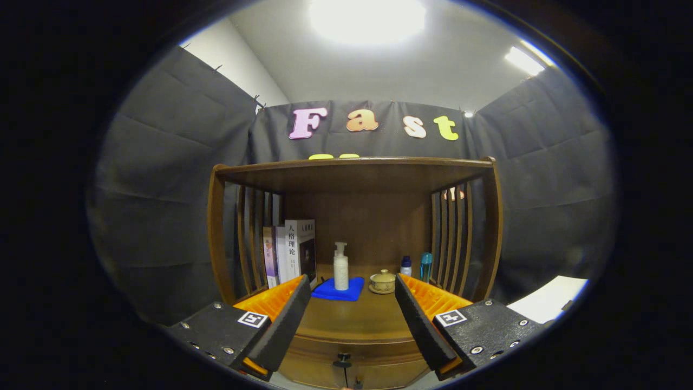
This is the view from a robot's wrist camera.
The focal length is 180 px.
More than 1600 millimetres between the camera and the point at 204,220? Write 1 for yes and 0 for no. 0
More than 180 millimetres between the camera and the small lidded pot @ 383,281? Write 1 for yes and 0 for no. 1
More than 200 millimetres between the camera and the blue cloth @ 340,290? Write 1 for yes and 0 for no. 1
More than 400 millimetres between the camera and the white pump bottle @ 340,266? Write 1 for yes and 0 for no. 1
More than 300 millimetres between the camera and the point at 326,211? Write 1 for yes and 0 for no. 1
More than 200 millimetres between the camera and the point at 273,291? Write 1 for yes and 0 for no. 0
